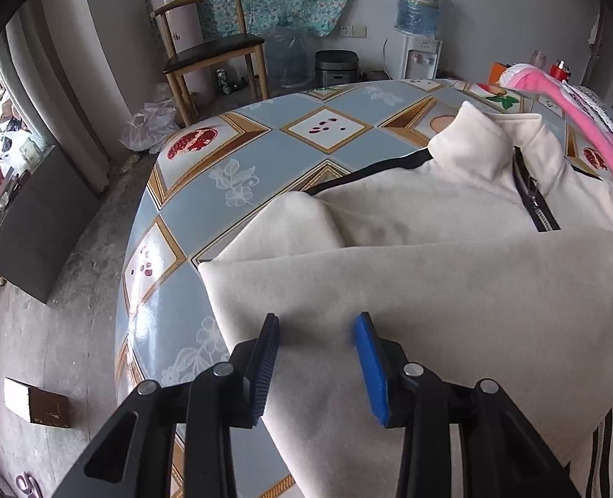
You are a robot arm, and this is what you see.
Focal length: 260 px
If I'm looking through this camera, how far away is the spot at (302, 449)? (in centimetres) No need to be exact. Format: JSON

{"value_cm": 9}

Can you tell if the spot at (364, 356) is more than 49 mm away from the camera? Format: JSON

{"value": true}

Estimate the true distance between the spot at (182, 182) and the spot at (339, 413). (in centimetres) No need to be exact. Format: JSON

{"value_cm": 22}

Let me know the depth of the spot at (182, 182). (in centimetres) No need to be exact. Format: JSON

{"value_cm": 21}

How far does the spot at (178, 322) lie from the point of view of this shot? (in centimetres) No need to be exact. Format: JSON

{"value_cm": 14}

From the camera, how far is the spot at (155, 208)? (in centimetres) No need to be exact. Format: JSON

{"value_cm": 21}

